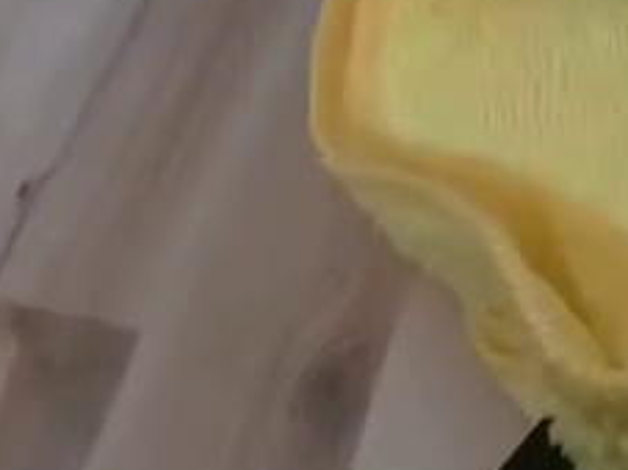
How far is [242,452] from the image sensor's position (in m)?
0.16

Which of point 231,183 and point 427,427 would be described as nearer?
point 427,427

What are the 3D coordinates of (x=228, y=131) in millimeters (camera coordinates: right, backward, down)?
(-16, -193, -21)

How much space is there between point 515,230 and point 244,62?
0.329 feet

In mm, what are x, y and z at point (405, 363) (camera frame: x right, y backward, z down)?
(16, -157, 23)

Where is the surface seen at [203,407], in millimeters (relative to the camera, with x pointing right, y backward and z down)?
(-18, -162, 30)

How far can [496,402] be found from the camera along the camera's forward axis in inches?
5.86

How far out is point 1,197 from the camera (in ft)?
0.64

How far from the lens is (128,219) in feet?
0.61

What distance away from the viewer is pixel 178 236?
18.2 cm

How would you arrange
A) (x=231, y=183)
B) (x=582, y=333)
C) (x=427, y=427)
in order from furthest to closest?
(x=231, y=183), (x=427, y=427), (x=582, y=333)

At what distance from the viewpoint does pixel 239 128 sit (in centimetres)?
19.3

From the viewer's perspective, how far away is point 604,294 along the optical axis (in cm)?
10.5

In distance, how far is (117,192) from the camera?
19.1 cm

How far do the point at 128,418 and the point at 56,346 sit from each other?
0.02 metres

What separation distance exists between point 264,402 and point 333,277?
2.6 centimetres

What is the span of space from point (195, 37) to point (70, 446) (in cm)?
9.3

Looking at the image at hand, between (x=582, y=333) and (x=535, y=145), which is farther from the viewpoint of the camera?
(x=535, y=145)

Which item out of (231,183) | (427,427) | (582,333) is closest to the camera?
(582,333)

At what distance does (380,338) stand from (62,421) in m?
0.06

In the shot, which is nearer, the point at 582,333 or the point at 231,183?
the point at 582,333

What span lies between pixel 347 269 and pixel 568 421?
8.5 cm

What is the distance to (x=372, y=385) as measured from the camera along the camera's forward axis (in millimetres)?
156
